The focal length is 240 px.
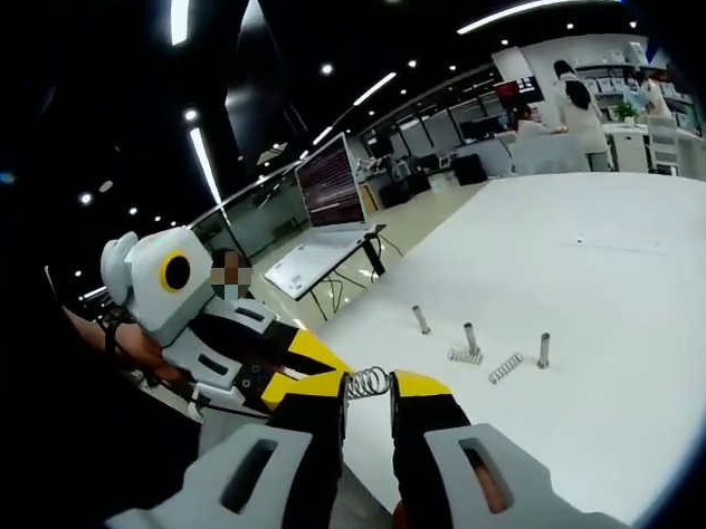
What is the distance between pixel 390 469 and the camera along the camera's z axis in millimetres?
198

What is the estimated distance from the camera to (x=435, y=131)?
15.284 feet

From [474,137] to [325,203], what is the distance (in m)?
4.982

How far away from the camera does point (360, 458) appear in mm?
229

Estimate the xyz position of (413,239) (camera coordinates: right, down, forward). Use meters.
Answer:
(0.787, -0.329, 2.983)

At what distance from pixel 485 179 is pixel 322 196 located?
4.277 m

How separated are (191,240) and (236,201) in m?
6.085

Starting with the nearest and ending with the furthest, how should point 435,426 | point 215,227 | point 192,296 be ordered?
1. point 435,426
2. point 192,296
3. point 215,227

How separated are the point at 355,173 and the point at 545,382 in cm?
53.9

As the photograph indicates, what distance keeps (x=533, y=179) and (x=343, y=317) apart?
3.178ft

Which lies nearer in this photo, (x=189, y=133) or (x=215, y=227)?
(x=189, y=133)

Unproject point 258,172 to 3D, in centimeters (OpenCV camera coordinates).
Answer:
(-238.9, -232.2, 530.5)

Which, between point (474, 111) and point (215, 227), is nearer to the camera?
point (474, 111)

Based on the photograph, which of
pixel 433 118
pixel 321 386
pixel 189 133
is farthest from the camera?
pixel 433 118

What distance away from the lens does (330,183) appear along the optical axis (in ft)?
2.040

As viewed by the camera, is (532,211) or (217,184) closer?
(532,211)

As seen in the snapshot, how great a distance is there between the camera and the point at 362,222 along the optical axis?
0.566 meters

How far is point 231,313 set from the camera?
159 millimetres

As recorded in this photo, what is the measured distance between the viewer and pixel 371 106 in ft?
16.736

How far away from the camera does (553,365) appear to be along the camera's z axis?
197mm

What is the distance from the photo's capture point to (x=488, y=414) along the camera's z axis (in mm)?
202

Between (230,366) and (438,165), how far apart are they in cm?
585.4

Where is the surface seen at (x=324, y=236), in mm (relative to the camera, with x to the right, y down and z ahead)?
(-89, -89, 729)
